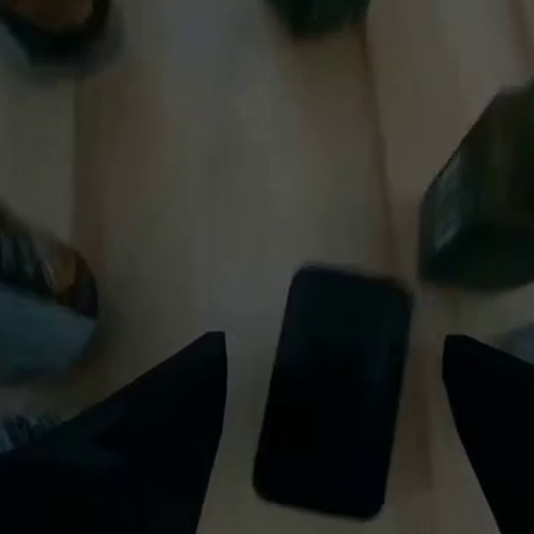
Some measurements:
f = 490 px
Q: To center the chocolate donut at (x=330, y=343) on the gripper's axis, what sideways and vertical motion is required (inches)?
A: chocolate donut not found
